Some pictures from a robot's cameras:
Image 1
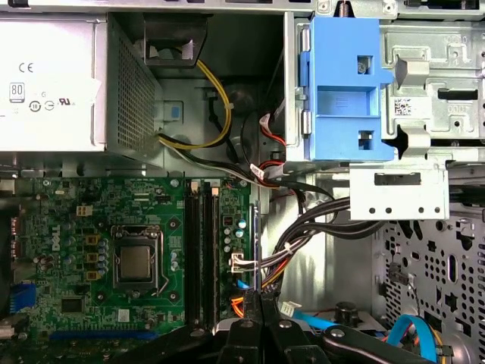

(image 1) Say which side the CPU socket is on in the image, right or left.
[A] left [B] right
[A]
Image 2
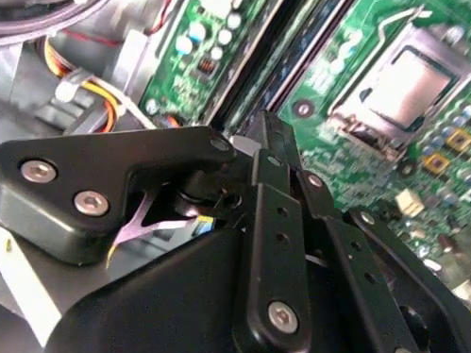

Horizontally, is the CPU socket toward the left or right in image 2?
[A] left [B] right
[B]
